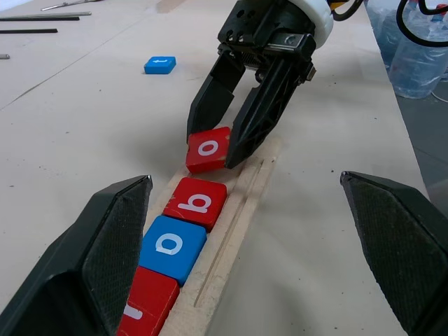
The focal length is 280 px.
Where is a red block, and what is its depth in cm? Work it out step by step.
Position in the image: (197, 202)
Endpoints: (173, 192), (220, 210)
Size in pixels = sqrt((220 - 173)**2 + (210 - 192)**2) = 50 px
True size ~ 3.1 cm
Depth = focal length * true size / size in pixels = 280 * 3.1 / 50 = 17.4 cm
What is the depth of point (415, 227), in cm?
6.7
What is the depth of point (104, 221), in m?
0.067
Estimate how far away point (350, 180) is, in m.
0.100
